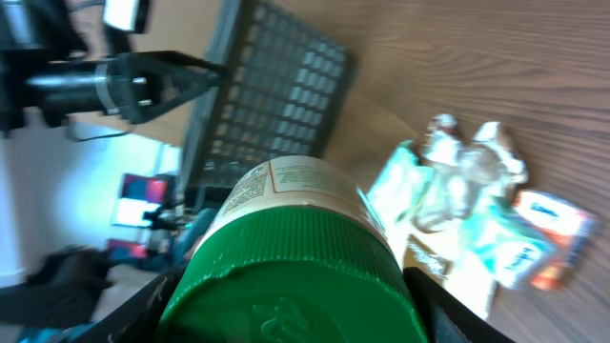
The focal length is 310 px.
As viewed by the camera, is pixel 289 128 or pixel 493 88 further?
pixel 289 128

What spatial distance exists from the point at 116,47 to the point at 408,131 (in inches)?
15.75

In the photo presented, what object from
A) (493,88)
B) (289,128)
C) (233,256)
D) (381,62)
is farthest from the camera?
(289,128)

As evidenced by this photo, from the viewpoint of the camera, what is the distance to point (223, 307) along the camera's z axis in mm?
69

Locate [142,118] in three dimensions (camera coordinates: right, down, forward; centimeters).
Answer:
(-16.9, -5.4, 32.6)

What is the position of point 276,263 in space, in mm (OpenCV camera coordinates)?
(-5, 20, 66)

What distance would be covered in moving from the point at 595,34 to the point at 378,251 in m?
0.365

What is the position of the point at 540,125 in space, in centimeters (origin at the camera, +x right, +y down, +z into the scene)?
(24.5, -4.6, 31.5)

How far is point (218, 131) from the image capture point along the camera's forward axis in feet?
1.913

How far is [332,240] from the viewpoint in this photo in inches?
2.90

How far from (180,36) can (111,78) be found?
56.0 centimetres

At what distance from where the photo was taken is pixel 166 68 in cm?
32.8

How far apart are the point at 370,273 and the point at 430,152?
0.360 metres

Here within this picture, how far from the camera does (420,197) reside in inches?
16.19

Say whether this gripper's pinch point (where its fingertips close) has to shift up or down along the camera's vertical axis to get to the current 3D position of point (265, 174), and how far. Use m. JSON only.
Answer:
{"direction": "up", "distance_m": 0.033}

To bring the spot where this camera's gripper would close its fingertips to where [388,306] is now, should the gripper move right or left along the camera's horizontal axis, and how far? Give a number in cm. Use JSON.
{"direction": "right", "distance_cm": 1.9}

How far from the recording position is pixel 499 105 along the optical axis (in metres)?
0.359

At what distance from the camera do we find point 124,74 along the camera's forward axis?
1.005 ft

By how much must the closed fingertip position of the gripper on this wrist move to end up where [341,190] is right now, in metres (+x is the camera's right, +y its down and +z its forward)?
(0.014, -0.028, 0.013)

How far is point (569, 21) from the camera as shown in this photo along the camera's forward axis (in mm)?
313

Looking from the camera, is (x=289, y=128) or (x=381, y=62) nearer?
(x=381, y=62)

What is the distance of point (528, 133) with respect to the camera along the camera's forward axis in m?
0.323

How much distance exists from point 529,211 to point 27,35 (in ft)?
1.715

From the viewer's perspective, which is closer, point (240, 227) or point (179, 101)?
point (240, 227)

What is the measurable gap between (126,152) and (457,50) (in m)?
2.819

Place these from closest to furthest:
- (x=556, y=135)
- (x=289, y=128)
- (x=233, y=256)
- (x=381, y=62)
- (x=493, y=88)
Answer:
1. (x=233, y=256)
2. (x=556, y=135)
3. (x=493, y=88)
4. (x=381, y=62)
5. (x=289, y=128)

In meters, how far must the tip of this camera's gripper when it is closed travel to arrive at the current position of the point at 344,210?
0.027
